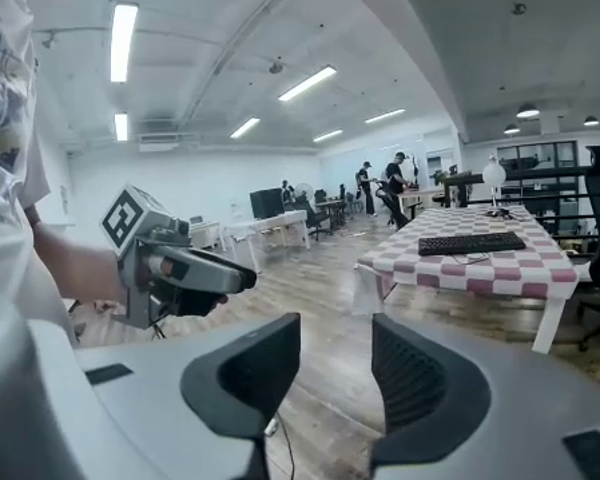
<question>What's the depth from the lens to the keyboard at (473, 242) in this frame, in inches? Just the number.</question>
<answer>24.6</answer>
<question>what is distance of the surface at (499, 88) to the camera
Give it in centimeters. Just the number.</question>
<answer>228.2</answer>
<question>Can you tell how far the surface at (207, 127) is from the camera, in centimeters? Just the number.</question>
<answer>461.3</answer>
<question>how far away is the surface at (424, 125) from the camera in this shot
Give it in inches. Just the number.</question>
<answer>168.5</answer>
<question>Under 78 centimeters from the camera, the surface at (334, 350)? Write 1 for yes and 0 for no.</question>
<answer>0</answer>
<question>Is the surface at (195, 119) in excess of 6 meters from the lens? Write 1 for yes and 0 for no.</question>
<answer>0</answer>
